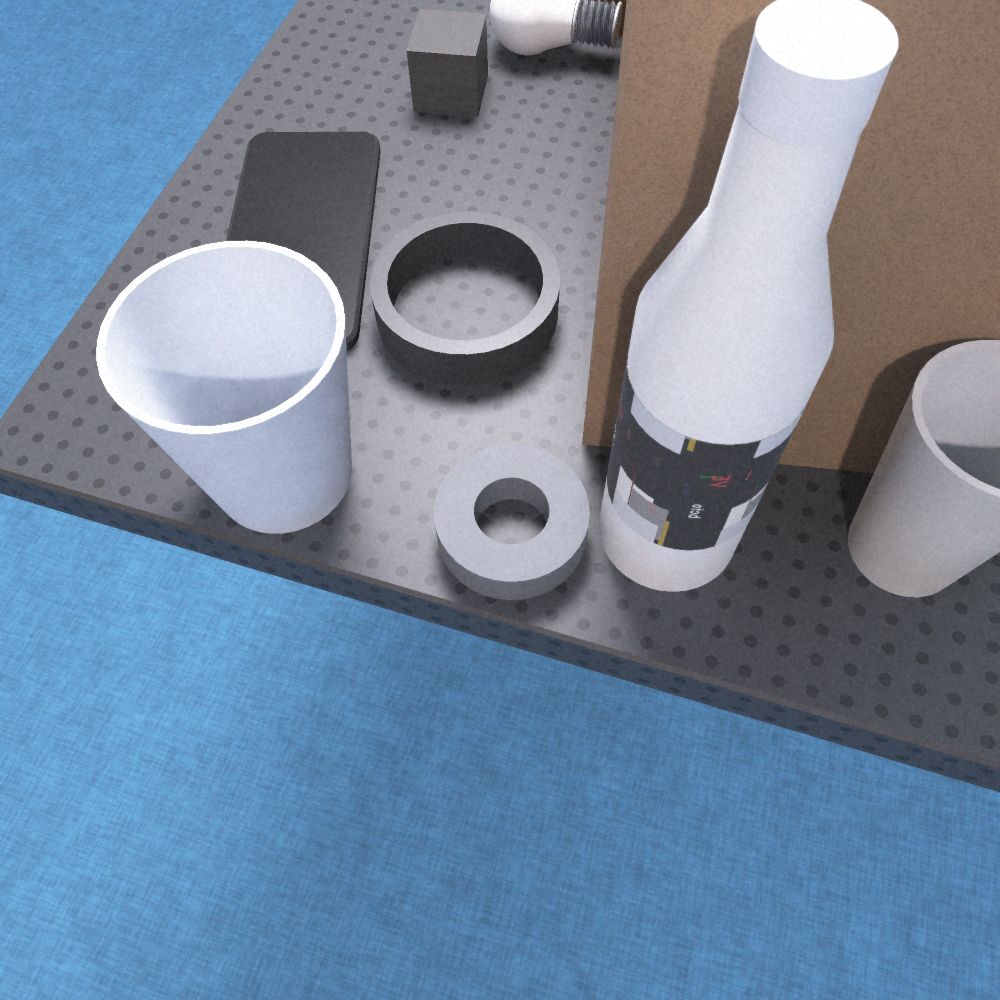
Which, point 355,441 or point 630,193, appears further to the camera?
point 355,441

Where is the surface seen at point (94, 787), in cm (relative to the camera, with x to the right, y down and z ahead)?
(-51.5, 36.5, 113.6)

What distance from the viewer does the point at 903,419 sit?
31.4cm

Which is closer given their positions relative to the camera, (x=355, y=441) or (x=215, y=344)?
(x=215, y=344)

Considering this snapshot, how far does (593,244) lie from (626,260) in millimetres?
175

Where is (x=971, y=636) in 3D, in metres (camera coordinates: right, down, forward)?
(0.194, 0.056, 0.367)

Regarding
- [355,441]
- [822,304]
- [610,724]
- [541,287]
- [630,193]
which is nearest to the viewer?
[822,304]

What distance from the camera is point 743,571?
383 millimetres

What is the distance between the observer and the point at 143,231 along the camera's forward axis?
48.7cm

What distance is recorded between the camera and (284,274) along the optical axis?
35.0cm

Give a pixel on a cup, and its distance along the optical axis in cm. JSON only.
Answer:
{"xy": [237, 366], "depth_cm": 39.0}

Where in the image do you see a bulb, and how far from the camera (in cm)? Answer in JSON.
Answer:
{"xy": [554, 23], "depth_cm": 52.5}

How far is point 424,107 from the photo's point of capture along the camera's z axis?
1.735ft

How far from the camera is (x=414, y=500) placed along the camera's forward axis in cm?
40.3

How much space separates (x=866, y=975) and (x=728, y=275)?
1052mm

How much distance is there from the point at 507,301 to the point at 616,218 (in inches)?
6.60

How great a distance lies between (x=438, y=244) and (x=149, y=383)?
17.6 cm

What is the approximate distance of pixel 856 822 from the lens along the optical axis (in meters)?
1.10

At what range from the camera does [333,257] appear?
1.525 feet
